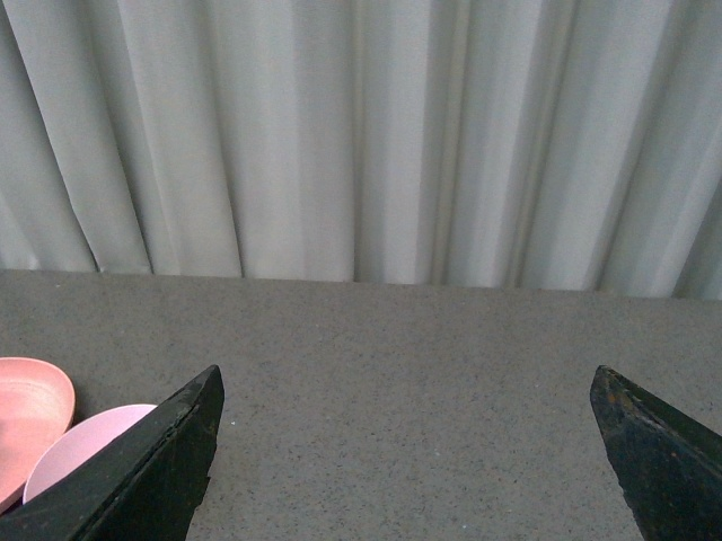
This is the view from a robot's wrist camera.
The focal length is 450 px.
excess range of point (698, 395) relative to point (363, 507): 11 centimeters
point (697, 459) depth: 7 centimeters
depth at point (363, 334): 57 centimeters
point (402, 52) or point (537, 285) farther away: point (537, 285)
